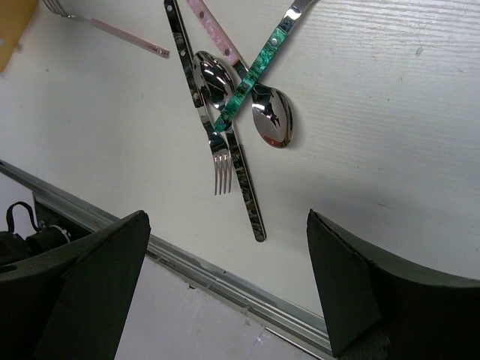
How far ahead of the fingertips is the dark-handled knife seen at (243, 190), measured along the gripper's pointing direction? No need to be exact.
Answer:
around 12 cm
